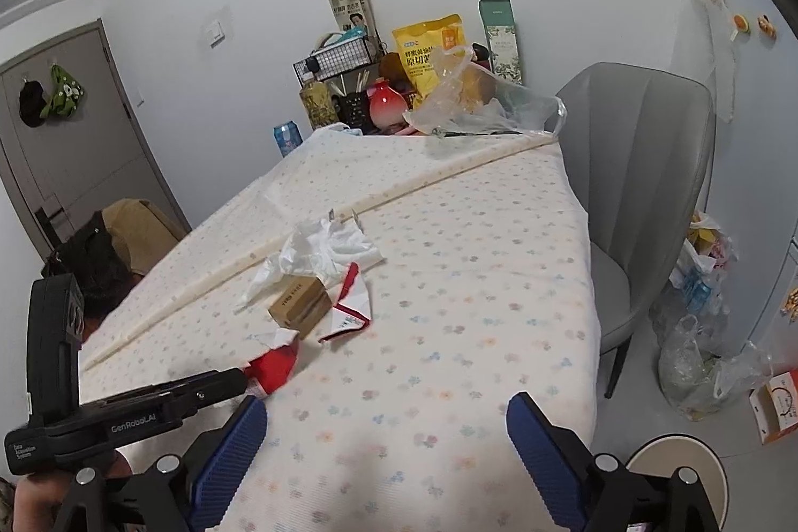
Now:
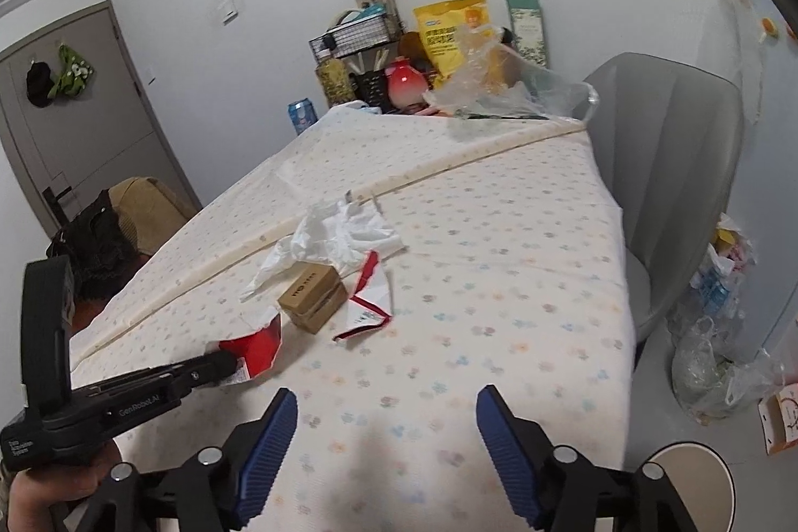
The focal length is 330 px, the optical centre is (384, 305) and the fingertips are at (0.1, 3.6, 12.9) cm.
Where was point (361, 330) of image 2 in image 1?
[343, 333]
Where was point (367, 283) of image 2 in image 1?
[348, 292]
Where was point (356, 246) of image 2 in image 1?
[338, 259]
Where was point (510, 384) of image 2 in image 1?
[479, 374]
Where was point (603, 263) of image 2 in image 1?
[568, 264]
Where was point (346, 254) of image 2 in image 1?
[330, 267]
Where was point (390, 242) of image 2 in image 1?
[369, 255]
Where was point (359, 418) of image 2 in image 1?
[343, 410]
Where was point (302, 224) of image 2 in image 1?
[289, 240]
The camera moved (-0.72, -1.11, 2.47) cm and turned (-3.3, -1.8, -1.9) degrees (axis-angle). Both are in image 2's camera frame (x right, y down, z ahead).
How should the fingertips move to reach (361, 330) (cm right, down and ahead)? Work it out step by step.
Same point in image 1: (343, 333)
Lens distortion: small
Corrected for the turn = (343, 333) rotated by (3.3, 1.8, 1.9) degrees = (353, 313)
Disparity in y = 313 − 330 = -17 px
Pixels from centre = 313 − 305 = 8 px
Depth = (focal length × move down − pixels from centre × move ahead) / disparity = (330 × (-1.11) − 8 × 2.47) / (-17) = (-366.3 − 19.76) / (-17) = -386.06 / (-17) = 22.7 cm
Right of the camera = (x − centre x) × depth / focal length = (361 − 384) × 22.7 / 330 = -1.6 cm
Down from the camera = (y − centre y) × depth / focal length = (330 − 305) × 22.7 / 330 = 1.7 cm
From the fingertips = (right, down, depth) − fingertips = (-1.6, 1.7, 22.7) − (0.1, 3.6, 12.9) = (-1.7, -1.9, 9.8) cm
Between the fingers? no
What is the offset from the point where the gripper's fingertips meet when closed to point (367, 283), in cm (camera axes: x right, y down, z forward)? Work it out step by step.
Same point in image 1: (348, 292)
Lens distortion: small
Corrected for the turn = (348, 292) rotated by (3.3, 1.8, 1.9) degrees = (359, 272)
Disparity in y = 272 − 283 = -11 px
Pixels from centre = 272 − 305 = -33 px
Depth = (focal length × move down − pixels from centre × move ahead) / disparity = (330 × (-1.11) − (-33) × 2.47) / (-11) = (-366.3 − (-81.51)) / (-11) = -284.79 / (-11) = 25.9 cm
Right of the camera = (x − centre x) × depth / focal length = (367 − 384) × 25.9 / 330 = -1.3 cm
Down from the camera = (y − centre y) × depth / focal length = (283 − 305) × 25.9 / 330 = -1.7 cm
From the fingertips = (right, down, depth) − fingertips = (-1.3, -1.7, 25.9) − (0.1, 3.6, 12.9) = (-1.4, -5.3, 13.0) cm
Between the fingers? no
